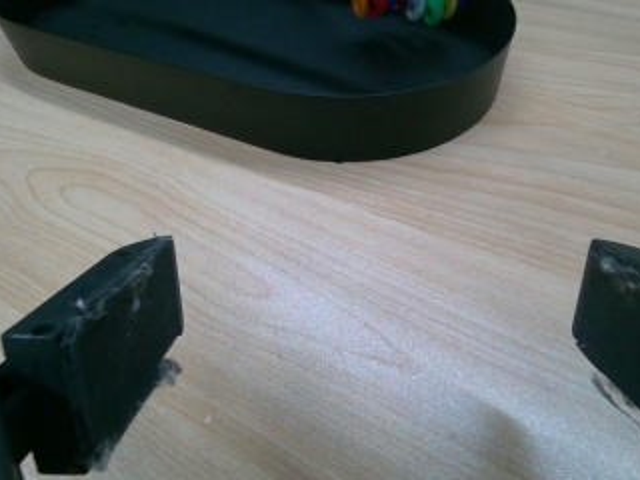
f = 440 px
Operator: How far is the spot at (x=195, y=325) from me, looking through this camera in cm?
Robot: 13.5 cm
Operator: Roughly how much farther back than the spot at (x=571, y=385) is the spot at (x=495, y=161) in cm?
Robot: 6.1 cm
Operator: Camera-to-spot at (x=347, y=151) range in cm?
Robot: 17.7 cm
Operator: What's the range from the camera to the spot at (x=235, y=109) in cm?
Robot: 18.1 cm
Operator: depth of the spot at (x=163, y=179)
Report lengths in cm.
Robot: 18.0 cm
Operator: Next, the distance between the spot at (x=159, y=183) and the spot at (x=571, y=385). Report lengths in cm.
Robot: 16.1 cm
